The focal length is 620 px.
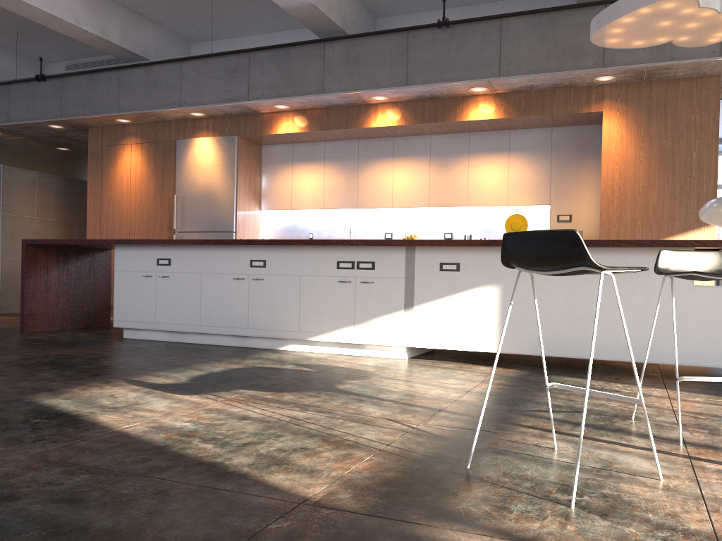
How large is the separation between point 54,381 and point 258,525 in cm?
260

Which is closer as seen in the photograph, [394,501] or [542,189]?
[394,501]

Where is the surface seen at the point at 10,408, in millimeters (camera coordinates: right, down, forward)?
(-1780, 586, 2946)

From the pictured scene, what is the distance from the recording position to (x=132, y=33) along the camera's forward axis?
7970 mm

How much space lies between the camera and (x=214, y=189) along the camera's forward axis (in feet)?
26.7

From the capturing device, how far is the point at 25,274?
6.39 m

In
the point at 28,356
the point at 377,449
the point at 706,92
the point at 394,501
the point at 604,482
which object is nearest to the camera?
the point at 394,501

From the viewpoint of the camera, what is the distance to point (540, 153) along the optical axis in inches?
285

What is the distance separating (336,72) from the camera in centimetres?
702

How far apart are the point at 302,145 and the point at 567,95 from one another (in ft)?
11.5

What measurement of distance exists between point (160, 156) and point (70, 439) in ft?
22.3

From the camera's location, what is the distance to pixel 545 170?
7.21 m

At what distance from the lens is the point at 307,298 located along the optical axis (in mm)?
5330

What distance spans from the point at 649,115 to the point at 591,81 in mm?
672

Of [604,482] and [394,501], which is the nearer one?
[394,501]

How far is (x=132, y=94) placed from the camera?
8082mm

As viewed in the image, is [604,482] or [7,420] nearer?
[604,482]

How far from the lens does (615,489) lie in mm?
1997

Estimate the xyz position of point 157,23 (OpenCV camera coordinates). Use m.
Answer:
(-3.07, -3.47, 8.32)

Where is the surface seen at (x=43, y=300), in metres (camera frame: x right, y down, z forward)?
(-3.63, 0.17, 6.59)

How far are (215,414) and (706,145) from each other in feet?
17.8

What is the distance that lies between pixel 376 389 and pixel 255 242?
7.34 ft

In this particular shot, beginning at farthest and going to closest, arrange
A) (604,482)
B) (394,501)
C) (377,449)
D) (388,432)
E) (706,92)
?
(706,92), (388,432), (377,449), (604,482), (394,501)
